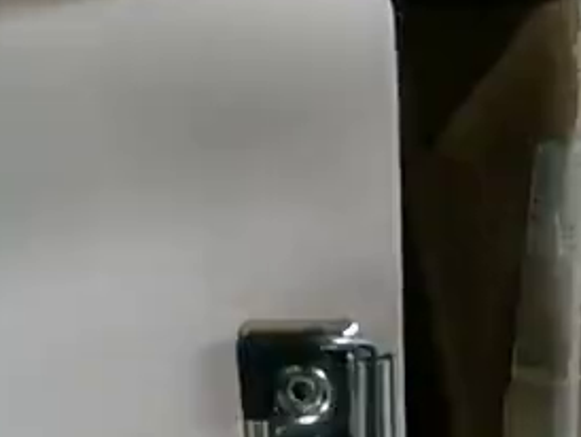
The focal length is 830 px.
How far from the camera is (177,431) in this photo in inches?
5.96

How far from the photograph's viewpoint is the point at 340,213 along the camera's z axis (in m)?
0.14

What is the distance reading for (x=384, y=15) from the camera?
0.460ft

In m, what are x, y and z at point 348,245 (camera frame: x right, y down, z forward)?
(0.010, 0.005, 0.144)

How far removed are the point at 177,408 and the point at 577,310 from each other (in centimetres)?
7.5

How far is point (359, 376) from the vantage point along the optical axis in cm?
13.6

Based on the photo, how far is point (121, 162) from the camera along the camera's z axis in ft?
0.49

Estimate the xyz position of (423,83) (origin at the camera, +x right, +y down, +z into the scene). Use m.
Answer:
(0.027, -0.027, 0.168)

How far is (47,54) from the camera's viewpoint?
14.7cm

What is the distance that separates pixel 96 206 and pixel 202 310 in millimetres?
26

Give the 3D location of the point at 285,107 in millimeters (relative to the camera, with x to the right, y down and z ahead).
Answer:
(-1, -19, 144)

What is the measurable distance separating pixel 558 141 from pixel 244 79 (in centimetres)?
5.4

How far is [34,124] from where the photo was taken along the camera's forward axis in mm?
149

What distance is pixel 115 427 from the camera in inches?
6.01

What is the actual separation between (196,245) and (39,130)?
33mm

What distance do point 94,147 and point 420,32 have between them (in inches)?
2.60

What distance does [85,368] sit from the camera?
15.2 cm

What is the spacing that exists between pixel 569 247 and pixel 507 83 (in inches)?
1.27
